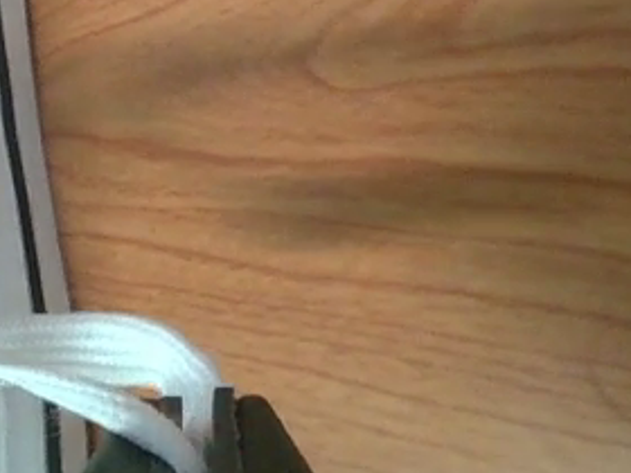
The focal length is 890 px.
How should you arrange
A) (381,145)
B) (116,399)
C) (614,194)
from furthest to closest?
(381,145) → (614,194) → (116,399)

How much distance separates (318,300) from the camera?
0.140 meters

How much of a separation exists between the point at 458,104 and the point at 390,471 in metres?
0.053

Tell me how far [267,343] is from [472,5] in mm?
63

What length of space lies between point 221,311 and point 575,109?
70 mm

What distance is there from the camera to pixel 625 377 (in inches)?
4.35

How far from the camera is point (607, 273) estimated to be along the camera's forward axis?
0.111 m

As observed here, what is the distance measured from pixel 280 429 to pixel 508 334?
46mm

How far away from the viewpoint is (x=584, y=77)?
4.36 inches

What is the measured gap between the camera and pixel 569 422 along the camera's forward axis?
0.378ft

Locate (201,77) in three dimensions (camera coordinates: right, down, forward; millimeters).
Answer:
(-20, -28, 156)

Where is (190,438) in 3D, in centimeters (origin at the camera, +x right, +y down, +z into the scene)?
(-1.2, 1.9, 8.6)

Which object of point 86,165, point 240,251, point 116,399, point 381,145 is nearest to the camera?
point 116,399

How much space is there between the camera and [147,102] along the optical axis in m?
0.166

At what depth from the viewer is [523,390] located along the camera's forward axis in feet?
0.389

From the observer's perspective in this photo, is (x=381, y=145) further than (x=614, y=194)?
Yes

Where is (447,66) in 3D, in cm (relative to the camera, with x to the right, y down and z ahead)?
(1.8, -2.3, 12.3)

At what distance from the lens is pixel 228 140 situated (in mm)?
152

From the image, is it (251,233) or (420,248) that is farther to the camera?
(251,233)

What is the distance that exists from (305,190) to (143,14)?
54 mm

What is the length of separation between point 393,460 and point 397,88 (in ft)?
0.174

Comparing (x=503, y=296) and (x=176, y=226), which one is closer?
(x=503, y=296)

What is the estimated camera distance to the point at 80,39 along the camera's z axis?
0.592ft
